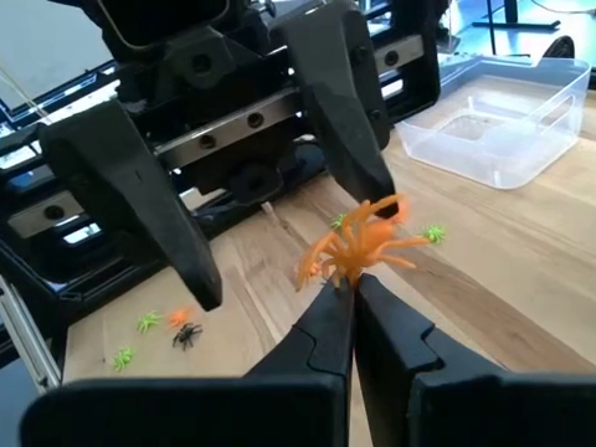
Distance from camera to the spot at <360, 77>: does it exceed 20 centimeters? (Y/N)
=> N
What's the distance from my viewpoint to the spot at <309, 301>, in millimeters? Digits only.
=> 407
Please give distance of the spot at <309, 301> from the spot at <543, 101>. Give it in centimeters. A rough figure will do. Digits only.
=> 41
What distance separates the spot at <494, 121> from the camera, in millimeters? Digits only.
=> 522
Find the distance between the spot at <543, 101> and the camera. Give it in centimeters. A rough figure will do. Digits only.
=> 52
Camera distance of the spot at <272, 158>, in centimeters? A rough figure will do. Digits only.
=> 18
